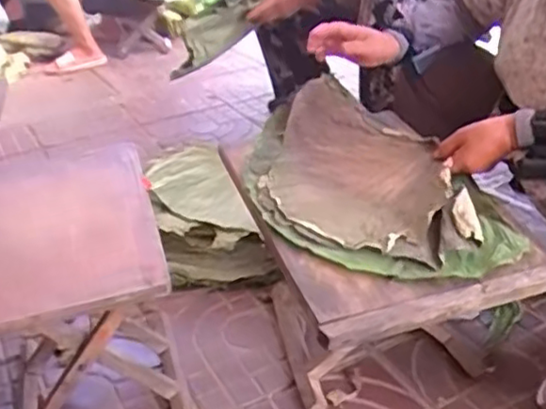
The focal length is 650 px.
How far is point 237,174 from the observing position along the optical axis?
0.975m

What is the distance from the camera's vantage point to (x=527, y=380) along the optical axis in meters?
1.045

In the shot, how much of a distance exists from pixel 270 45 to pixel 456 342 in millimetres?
1060

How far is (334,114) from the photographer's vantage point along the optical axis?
3.485 feet

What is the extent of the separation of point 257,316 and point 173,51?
1697mm

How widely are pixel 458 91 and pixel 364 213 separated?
18.65 inches

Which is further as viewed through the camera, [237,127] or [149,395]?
[237,127]

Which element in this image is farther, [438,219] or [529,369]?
[529,369]

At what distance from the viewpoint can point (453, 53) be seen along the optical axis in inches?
45.15

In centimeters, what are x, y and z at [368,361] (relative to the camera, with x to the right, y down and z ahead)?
(16.1, 26.5, 110.9)

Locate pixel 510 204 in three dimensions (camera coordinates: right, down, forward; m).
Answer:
(0.545, 0.000, 1.513)

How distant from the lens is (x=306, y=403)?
101.9cm

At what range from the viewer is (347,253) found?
2.714 ft

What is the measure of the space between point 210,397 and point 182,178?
0.515 metres

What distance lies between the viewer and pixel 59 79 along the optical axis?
2.324 m

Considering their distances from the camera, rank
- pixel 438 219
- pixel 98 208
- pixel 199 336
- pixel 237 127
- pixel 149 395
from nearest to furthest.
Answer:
pixel 438 219, pixel 98 208, pixel 149 395, pixel 199 336, pixel 237 127

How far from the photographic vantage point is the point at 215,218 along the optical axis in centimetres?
135.2

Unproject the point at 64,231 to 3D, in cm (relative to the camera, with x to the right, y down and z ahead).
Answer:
(-30.4, 4.0, 94.2)

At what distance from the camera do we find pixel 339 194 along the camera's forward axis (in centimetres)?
96.0

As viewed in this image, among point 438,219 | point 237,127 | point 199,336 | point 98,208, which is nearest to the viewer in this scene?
point 438,219

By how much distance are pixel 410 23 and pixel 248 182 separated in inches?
15.66

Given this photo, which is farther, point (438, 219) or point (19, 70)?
point (19, 70)

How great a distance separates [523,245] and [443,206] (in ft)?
0.346
